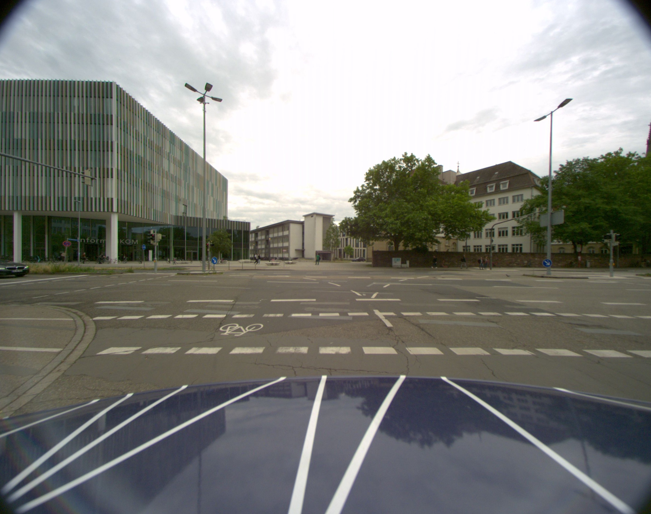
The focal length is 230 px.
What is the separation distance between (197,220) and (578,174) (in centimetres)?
6962

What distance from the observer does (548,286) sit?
11669 millimetres

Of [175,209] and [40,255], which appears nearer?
[40,255]

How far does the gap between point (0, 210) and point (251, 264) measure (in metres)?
38.8

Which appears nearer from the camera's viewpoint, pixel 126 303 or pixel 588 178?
pixel 126 303

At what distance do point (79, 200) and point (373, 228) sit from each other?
45867mm

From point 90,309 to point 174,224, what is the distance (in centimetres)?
5059

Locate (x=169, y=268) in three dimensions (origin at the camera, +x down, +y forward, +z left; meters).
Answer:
(1.42, 27.14, 18.23)

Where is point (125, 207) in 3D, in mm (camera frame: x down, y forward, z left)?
(-7942, 37631, 32392)

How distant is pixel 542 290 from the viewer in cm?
1055

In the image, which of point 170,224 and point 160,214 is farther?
point 170,224

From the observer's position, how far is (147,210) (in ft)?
139

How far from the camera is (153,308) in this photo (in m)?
7.35

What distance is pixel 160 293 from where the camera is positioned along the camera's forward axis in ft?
32.9

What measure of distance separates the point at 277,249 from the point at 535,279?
66.2 m

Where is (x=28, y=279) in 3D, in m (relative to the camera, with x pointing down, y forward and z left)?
(1.48, 14.85, 19.07)

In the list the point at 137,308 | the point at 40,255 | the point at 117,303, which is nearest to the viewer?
the point at 137,308

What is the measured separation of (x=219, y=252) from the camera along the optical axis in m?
37.7

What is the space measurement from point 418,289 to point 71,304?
13.5 meters

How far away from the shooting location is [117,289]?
11.2 metres

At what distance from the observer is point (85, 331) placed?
207 inches

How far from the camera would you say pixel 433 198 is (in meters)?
30.1

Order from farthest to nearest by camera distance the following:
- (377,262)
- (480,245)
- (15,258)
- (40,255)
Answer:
1. (480,245)
2. (15,258)
3. (40,255)
4. (377,262)
